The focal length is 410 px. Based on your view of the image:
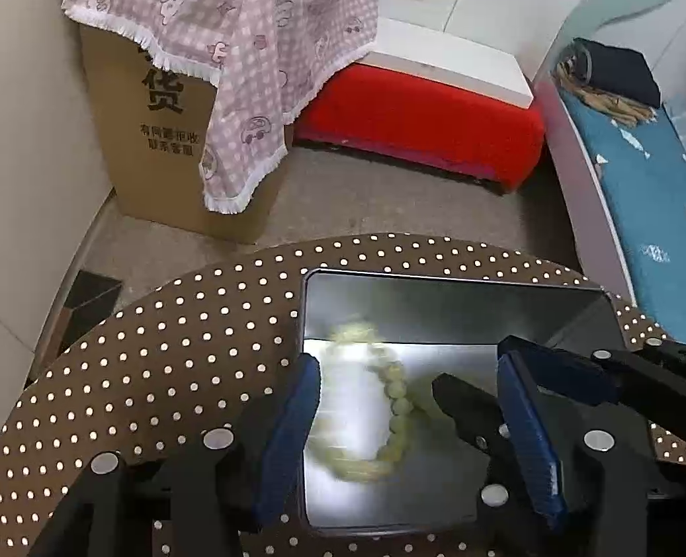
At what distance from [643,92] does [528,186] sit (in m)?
0.577

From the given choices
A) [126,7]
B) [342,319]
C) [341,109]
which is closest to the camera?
[342,319]

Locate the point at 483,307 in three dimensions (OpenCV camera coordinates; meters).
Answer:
(0.058, 0.012, 0.163)

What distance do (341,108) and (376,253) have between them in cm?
101.0

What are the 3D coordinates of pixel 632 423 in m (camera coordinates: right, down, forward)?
(0.124, 0.067, 0.139)

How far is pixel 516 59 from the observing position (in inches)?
47.90

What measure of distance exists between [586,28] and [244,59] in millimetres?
1190

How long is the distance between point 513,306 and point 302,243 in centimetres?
12.7

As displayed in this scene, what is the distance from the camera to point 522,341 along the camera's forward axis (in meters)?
0.165

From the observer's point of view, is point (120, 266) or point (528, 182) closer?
point (120, 266)

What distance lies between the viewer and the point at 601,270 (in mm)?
796

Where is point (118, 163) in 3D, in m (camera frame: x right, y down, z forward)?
(-0.590, -0.280, 0.916)

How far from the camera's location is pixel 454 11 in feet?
3.678

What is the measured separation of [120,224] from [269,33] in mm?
758

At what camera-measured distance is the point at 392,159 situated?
135.7 cm

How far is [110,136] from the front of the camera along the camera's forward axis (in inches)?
33.24

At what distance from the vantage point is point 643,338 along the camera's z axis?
239 mm

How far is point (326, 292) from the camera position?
15.5cm

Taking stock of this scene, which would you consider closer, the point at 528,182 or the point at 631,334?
the point at 631,334

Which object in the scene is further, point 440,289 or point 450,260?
point 450,260

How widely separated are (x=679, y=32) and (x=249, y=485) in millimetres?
1731

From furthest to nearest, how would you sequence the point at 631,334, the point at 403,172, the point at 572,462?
the point at 403,172 → the point at 631,334 → the point at 572,462

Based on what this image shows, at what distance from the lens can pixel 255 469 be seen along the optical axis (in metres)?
0.075
